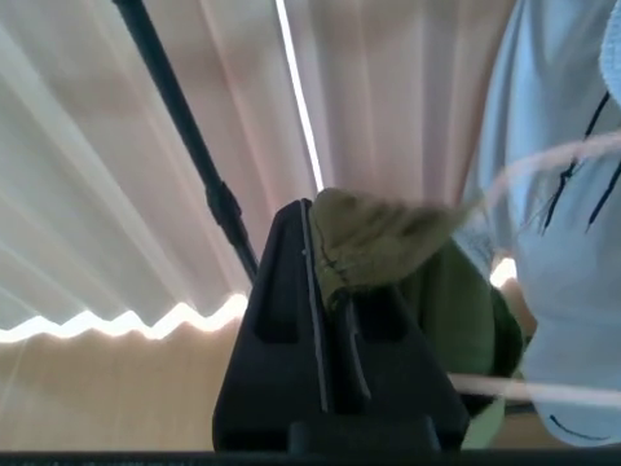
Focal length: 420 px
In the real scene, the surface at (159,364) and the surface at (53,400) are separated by 34.7 centimetres, point to point.
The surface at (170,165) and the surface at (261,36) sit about 34.9 centimetres from each other.
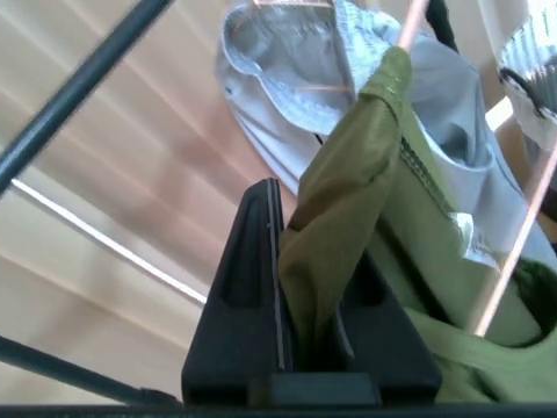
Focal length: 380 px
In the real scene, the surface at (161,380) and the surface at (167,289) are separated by 23.6 centimetres, point to point.
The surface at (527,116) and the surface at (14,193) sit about 97.5 centimetres from each other.
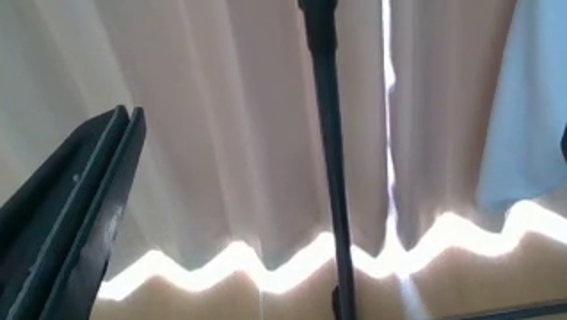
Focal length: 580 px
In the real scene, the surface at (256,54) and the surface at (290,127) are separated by 16.9 centimetres, point to point.
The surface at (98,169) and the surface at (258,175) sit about 91.5 centimetres from each other.
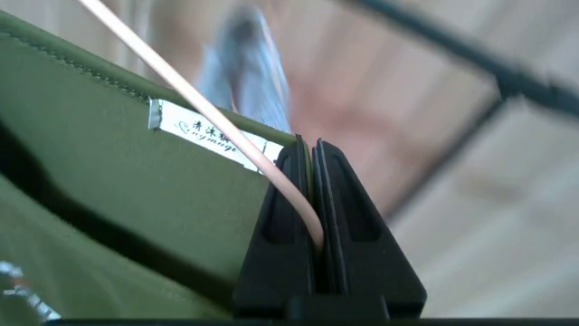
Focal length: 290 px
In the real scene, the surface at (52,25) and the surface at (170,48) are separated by 28.6 centimetres, point to point.
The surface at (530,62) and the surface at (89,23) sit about 92.5 centimetres from each other.
